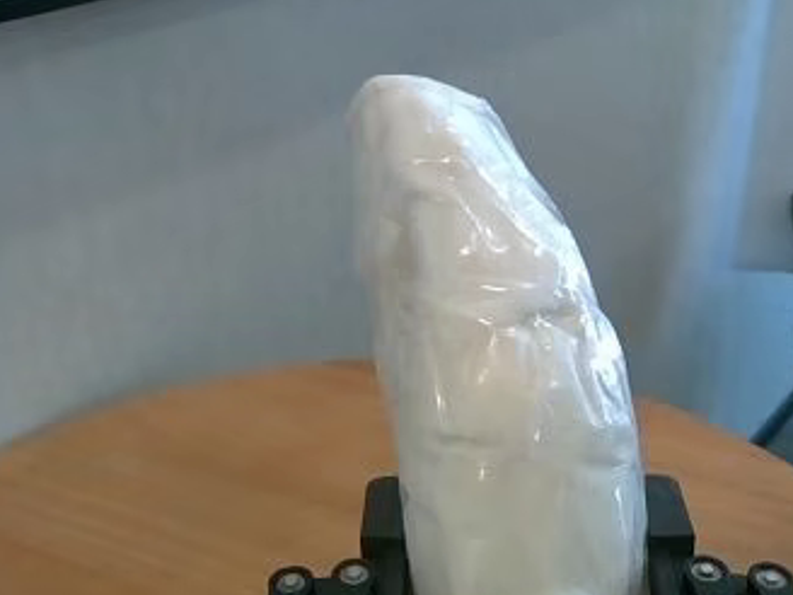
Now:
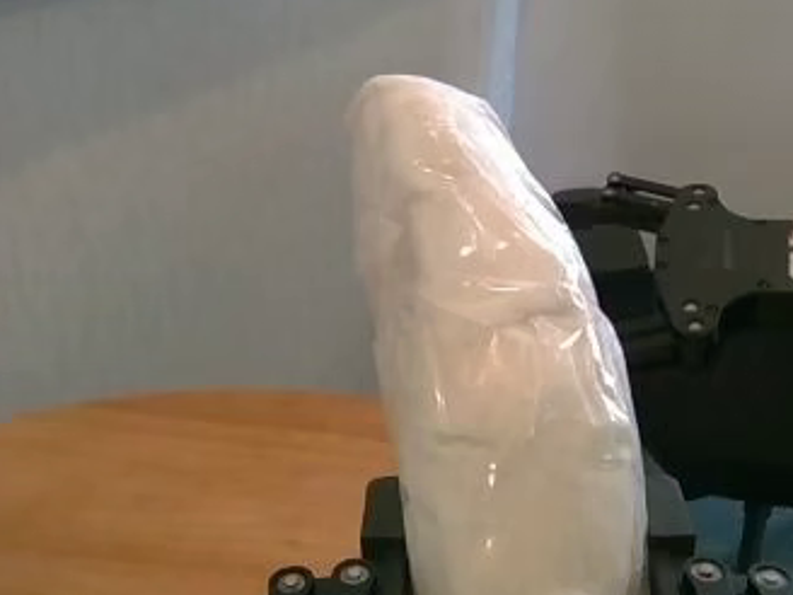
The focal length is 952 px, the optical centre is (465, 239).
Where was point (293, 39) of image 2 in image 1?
[544, 22]
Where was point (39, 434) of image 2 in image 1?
[295, 386]
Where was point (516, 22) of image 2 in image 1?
[766, 12]
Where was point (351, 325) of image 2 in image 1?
hidden
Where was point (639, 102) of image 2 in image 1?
out of view
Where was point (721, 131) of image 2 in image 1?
out of view
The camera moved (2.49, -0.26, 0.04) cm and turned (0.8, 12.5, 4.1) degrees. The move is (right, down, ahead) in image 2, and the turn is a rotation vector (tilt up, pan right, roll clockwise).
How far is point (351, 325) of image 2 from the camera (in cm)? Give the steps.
Same point in image 1: hidden, so can't triangulate
Estimated depth ≈ 104.6 cm
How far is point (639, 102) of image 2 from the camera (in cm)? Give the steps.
Same point in image 1: out of view, so can't triangulate
Estimated depth ≈ 125.1 cm
